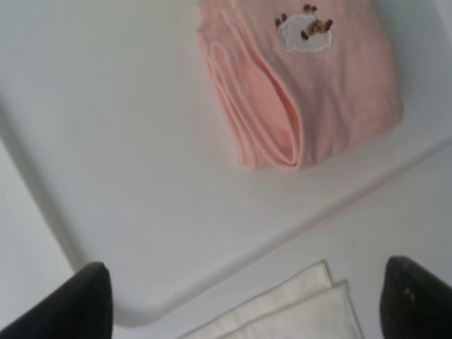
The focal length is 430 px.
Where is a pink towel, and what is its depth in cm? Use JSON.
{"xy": [265, 61], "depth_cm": 30.0}
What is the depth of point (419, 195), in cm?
36.9
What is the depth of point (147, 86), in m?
0.301
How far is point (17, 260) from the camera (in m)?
0.282
